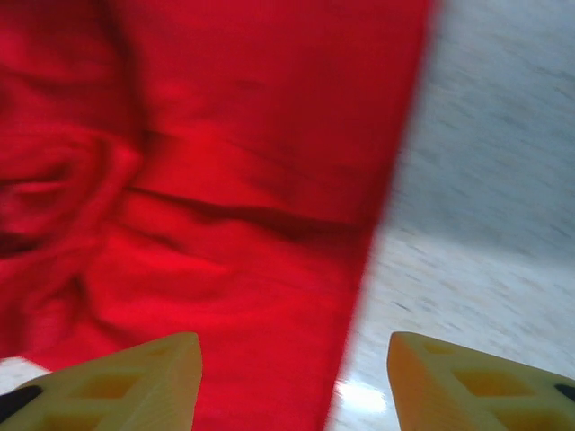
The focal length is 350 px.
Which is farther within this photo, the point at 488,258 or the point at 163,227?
the point at 163,227

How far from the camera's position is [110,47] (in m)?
0.16

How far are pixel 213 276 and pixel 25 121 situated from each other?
0.10 metres

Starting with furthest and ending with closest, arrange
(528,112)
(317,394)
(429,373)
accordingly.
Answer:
(317,394), (528,112), (429,373)

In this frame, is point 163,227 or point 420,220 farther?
point 163,227

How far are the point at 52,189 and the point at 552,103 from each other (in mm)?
219

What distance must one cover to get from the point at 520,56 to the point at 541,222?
67mm

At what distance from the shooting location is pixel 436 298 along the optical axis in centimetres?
15.3

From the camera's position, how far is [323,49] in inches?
5.99

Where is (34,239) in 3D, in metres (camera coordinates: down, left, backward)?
(0.010, 0.121, -0.166)

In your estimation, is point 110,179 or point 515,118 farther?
point 110,179

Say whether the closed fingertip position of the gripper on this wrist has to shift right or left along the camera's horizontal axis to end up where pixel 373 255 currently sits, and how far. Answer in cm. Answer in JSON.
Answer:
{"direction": "right", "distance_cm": 3.7}

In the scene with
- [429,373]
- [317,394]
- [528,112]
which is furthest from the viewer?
[317,394]

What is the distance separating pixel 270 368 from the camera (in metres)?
0.17

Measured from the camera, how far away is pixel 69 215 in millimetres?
170

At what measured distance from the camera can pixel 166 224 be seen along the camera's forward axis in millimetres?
174

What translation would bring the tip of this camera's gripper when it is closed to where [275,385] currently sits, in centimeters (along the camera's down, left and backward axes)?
(4.5, 0.8, -7.5)

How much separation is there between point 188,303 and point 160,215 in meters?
0.05

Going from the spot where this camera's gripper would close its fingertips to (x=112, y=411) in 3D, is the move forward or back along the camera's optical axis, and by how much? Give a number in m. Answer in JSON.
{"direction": "back", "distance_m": 0.037}

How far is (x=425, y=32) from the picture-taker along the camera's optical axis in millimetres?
145

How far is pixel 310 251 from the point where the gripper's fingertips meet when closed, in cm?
6.9

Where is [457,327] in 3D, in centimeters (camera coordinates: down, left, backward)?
(4.7, -7.3, -15.2)

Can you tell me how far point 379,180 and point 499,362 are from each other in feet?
0.31

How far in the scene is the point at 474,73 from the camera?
5.67 inches

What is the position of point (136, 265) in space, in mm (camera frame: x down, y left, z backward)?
(24, 78, -180)

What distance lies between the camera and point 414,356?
7.5 cm

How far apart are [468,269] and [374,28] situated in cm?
11.0
